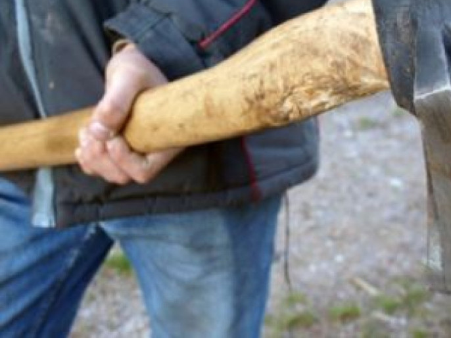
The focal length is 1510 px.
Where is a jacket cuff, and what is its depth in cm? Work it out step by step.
Location: (156, 39)
Opposite edges: (119, 13), (201, 70)
Size in the image = √((201 - 119)² + (70 - 13)²) = 100 px
Physical size ≈ 10.2 cm
Depth = focal length × physical size / size in the image = 1510 × 10.2 / 100 = 154.0 cm
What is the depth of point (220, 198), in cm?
162.6
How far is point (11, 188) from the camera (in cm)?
165.4
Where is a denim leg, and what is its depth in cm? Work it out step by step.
Location: (203, 269)
Opposite edges: (132, 264), (269, 273)
Size in the image = √((269 - 132)² + (273 - 264)²) = 137 px
Physical size ≈ 15.2 cm
Depth = focal length × physical size / size in the image = 1510 × 15.2 / 137 = 167.5 cm
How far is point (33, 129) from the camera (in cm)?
159.1
